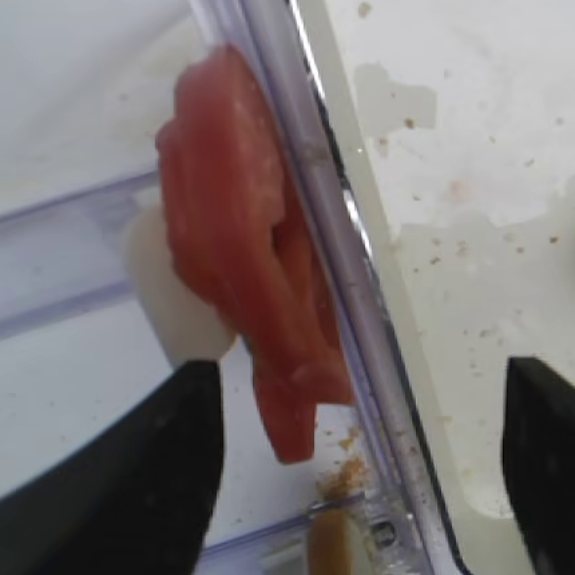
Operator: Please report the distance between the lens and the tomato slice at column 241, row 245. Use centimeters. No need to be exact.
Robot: 13 cm from the camera.
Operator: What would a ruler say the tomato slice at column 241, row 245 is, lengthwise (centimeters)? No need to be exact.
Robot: I'd put the tomato slice at column 241, row 245 at 9 cm.
